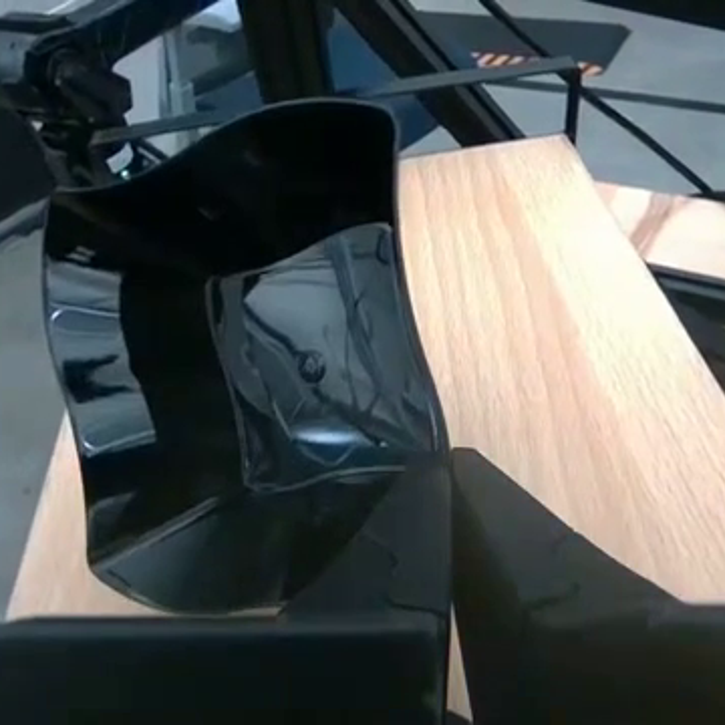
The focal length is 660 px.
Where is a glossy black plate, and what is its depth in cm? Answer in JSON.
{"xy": [234, 343], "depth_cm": 16.1}
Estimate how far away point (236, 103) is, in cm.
132.1
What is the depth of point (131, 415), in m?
0.157
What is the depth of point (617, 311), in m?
0.207
